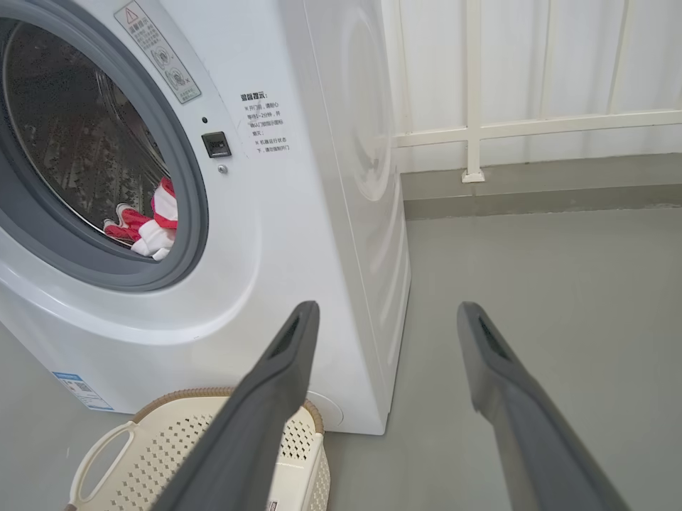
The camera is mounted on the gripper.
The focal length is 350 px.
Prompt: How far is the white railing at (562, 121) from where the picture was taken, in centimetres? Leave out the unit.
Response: 95.8

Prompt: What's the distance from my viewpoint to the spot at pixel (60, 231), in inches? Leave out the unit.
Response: 20.1

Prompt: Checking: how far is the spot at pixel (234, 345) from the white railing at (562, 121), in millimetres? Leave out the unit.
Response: 1065

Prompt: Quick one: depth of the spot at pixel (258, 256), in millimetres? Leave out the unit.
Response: 377

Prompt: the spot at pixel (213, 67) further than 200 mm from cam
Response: yes

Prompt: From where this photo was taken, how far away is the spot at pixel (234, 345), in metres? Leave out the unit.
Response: 0.473

